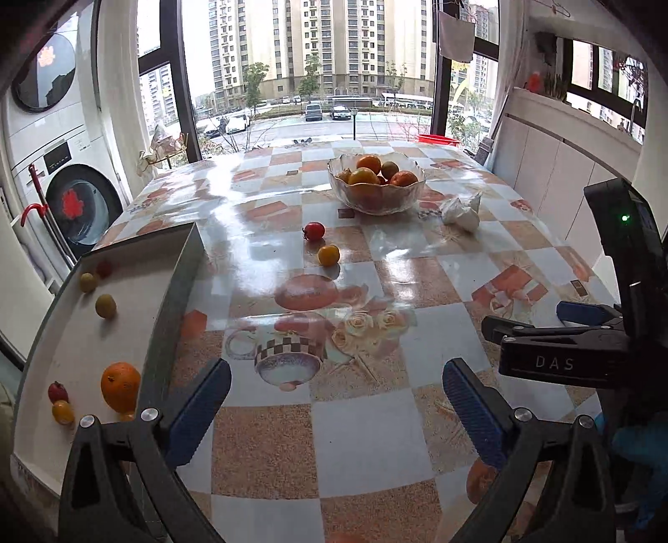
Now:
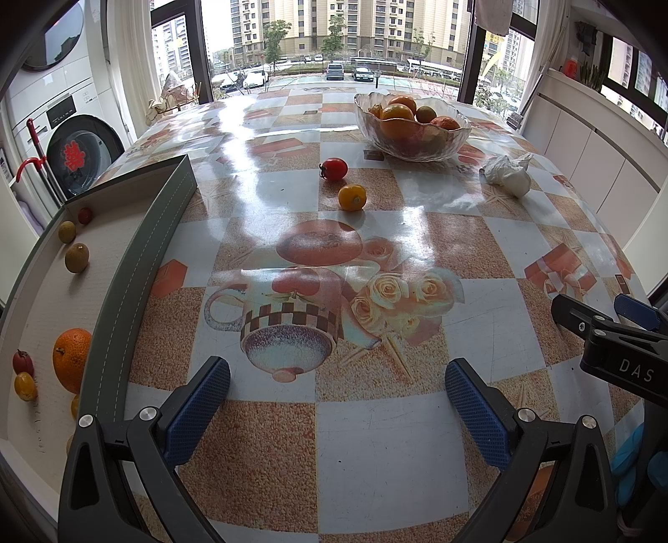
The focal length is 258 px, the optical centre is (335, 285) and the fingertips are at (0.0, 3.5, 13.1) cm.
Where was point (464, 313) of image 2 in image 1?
[417, 333]
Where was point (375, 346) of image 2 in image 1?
[350, 362]
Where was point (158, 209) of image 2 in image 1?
[178, 270]
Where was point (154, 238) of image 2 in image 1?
[178, 293]
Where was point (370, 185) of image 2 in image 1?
[343, 241]
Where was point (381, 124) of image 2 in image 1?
[349, 188]
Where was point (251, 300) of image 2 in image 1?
[260, 338]
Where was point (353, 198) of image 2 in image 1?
[329, 257]
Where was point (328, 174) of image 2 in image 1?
[310, 236]
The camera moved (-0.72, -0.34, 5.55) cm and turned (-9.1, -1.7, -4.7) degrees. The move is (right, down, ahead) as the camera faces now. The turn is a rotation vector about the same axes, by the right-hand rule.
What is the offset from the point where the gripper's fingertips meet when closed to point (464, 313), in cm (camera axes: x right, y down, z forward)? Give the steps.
Same point in image 1: (417, 333)
Lens distortion: too large to triangulate
Depth ≈ 13.0 cm
Right of the camera ≈ 7.1 cm
Down from the camera ≈ 1.5 cm
From the fingertips = (right, down, depth) - fingertips = (7.1, 1.5, 13.0) - (0.0, 3.5, 13.1) = (7.1, -2.0, -0.1) cm
Between the fingers? no
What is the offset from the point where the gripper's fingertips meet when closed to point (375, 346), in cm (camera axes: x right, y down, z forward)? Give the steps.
Same point in image 1: (350, 362)
Lens distortion: too large to triangulate
Depth ≈ 12.0 cm
Right of the camera = (x - centre x) × depth / focal length = (375 - 335) × 12.0 / 258 = 1.9 cm
Down from the camera = (y - centre y) × depth / focal length = (346 - 285) × 12.0 / 258 = 2.8 cm
From the fingertips = (right, down, depth) - fingertips = (1.9, 2.8, 12.0) - (0.0, 3.5, 13.1) = (1.9, -0.7, -1.1) cm
Between the fingers? yes
